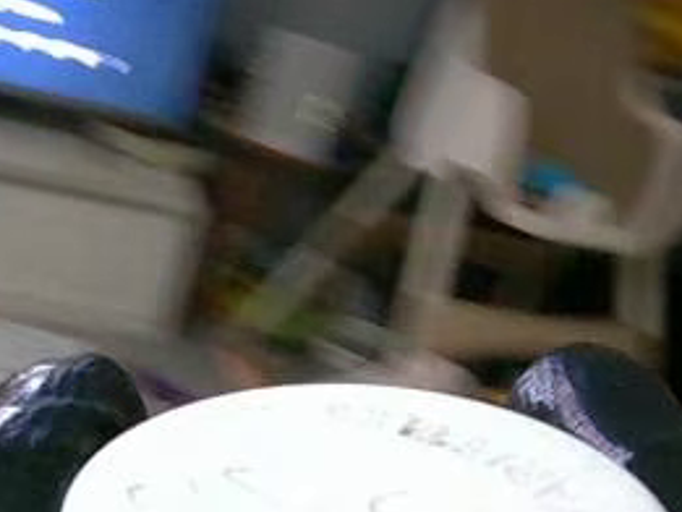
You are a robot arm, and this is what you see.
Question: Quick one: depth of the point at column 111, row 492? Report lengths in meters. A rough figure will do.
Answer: 0.06 m.

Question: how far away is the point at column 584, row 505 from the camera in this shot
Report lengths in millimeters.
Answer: 64 mm.

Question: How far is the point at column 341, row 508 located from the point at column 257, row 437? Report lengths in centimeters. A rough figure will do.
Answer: 1 cm.

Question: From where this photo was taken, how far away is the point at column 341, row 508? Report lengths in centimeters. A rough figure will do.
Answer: 6 cm.

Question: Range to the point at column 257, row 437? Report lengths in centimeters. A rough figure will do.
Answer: 7 cm.

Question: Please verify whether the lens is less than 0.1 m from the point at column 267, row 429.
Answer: Yep.

